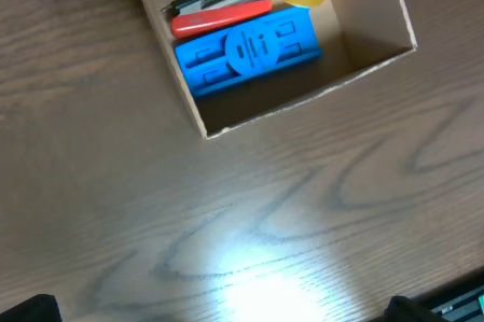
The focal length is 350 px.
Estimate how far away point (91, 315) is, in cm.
39.0
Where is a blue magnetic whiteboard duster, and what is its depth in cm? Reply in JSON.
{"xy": [260, 46], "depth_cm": 34.0}
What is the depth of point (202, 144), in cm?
37.7
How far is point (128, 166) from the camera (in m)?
0.372
